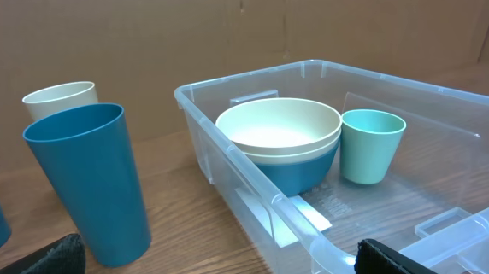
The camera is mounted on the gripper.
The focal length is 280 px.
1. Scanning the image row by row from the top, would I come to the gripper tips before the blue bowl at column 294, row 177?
No.
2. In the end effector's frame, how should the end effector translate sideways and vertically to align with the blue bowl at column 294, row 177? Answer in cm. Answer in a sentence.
The alignment correction needed for the blue bowl at column 294, row 177 in the gripper's frame is 8.8 cm to the right and 10.8 cm down.
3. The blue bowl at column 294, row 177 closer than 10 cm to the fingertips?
No.
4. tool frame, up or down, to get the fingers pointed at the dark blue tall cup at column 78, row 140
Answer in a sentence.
It's down in the gripper's frame.
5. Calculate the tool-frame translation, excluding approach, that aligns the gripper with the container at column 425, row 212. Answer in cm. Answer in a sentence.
You'd move 24.4 cm to the right and 14.0 cm down.
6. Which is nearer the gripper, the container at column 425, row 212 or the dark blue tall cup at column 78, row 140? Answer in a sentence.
The dark blue tall cup is nearest.
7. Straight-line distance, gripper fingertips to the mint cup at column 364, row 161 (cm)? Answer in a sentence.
The gap is 31.8 cm.
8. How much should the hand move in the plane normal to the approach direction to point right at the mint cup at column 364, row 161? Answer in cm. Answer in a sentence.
To line the gripper up with the mint cup at column 364, row 161 in its own frame, it should move 18.2 cm to the right and 9.7 cm down.
